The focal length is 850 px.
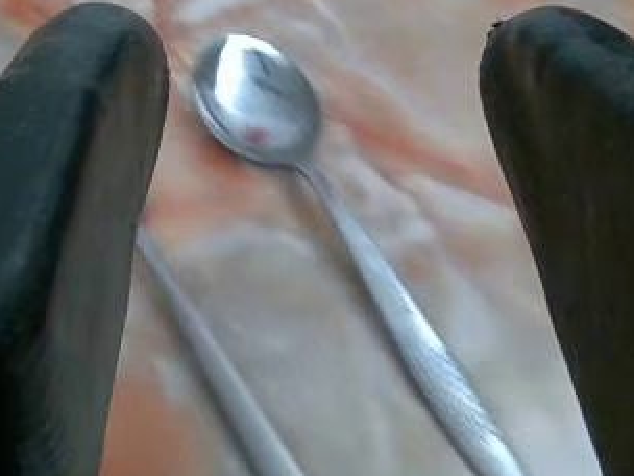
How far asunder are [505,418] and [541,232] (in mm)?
114

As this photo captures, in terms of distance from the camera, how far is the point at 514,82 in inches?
3.68

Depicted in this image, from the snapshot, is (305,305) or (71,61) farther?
(305,305)

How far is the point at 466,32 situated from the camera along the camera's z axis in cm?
33.1

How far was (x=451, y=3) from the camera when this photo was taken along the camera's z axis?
13.76 inches

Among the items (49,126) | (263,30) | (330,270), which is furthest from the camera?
(263,30)

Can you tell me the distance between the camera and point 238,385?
19.9cm

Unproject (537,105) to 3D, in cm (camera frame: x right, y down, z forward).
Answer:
(2.3, -1.4, 8.7)

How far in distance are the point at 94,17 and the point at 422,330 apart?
0.146m

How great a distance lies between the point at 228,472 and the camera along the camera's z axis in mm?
183

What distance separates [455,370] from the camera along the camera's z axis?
0.203 metres

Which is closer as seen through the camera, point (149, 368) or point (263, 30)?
point (149, 368)

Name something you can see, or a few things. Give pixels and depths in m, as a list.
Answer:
- spoon (372, 274): 0.225 m

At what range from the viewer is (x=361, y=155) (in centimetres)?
26.6

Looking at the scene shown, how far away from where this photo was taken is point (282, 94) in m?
0.270

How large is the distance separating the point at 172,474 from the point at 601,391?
0.408ft

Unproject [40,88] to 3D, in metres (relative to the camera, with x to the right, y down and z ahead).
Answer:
(-0.023, -0.012, 0.068)

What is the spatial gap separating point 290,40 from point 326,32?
0.016 metres
